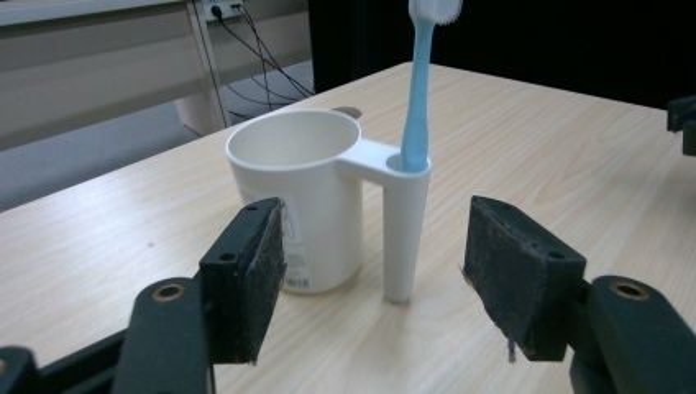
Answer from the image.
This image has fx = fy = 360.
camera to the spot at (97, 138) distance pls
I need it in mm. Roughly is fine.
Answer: About 2006 mm.
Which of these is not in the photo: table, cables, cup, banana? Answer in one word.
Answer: Banana
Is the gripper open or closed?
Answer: It is open.
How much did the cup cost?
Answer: The photo doesn't show what the cup cost, so I can't tell.
